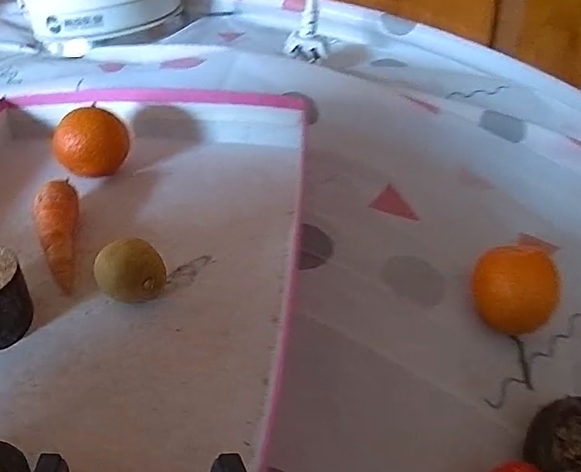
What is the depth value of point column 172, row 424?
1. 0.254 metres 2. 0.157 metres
2.

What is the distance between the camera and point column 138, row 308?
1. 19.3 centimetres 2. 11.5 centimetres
1.

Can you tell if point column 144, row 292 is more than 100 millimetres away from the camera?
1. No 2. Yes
2.

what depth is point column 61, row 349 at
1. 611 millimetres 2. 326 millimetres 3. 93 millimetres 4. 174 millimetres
4.

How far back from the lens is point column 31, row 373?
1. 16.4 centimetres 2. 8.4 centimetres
1.

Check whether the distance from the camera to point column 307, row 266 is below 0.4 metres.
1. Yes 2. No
1.

